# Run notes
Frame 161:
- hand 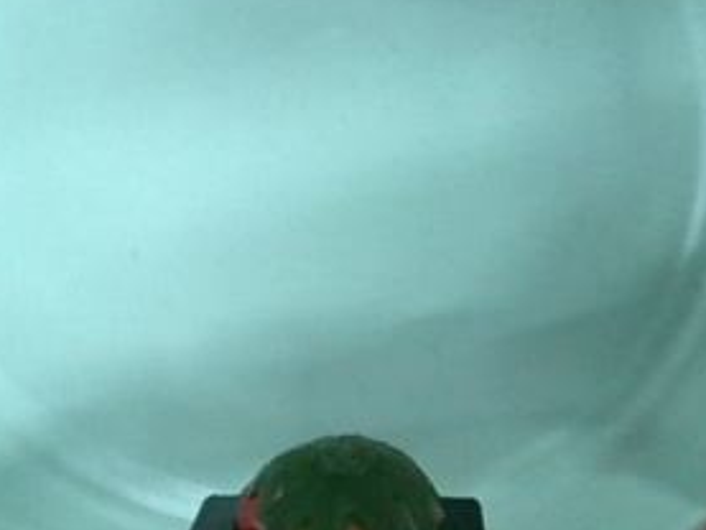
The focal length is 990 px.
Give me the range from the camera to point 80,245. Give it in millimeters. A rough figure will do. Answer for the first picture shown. Approximately 189 mm.
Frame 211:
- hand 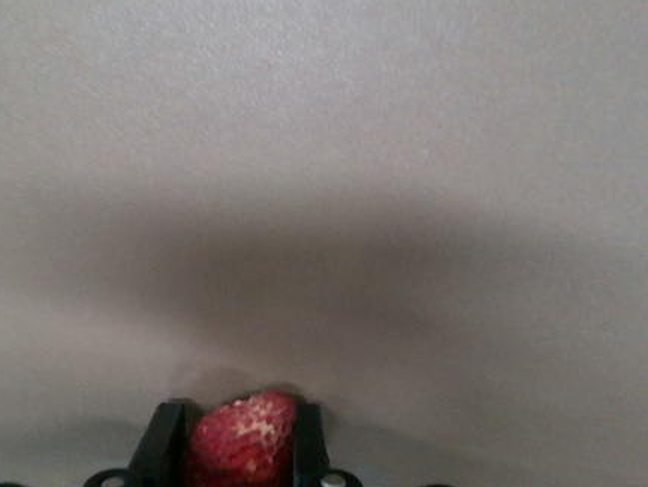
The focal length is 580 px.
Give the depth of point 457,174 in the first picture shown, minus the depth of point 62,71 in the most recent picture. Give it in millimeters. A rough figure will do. 40 mm.
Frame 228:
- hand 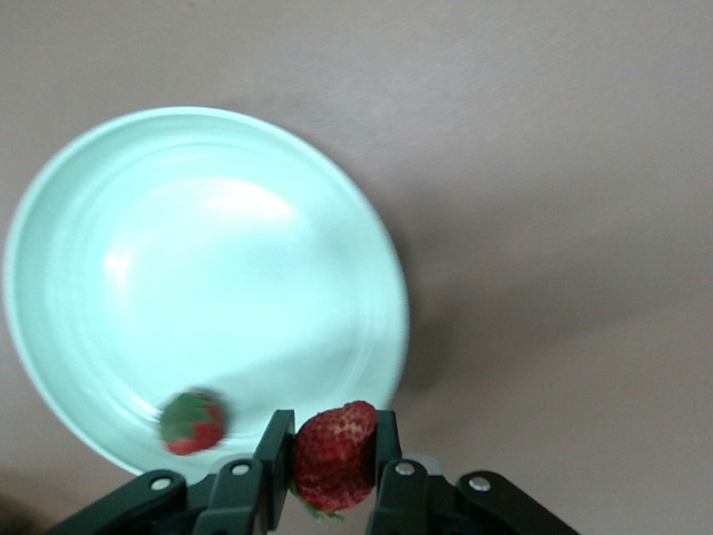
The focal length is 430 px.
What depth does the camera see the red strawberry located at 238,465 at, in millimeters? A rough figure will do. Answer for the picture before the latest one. Approximately 138 mm.
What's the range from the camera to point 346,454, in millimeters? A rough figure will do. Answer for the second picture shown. Approximately 159 mm.
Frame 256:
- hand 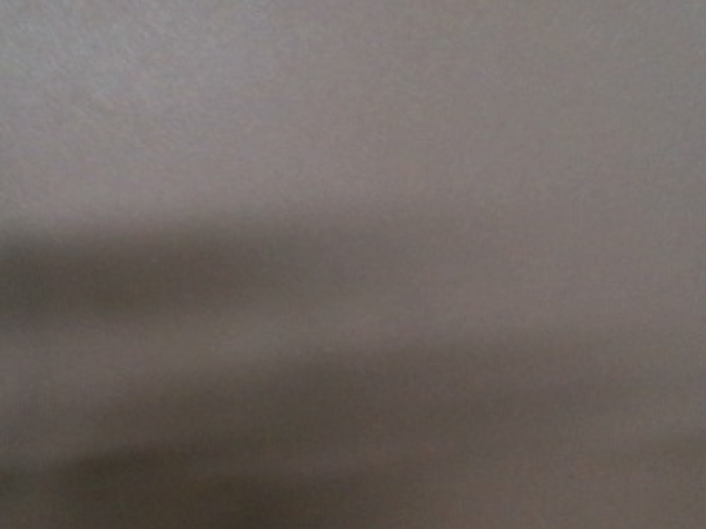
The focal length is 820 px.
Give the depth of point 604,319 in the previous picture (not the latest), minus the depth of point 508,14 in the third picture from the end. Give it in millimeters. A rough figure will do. 82 mm.
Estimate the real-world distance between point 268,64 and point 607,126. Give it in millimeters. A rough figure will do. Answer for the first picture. Approximately 60 mm.
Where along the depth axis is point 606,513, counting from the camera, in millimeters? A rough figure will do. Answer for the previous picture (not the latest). Approximately 244 mm.
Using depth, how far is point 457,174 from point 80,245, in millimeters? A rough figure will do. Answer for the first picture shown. Approximately 72 mm.
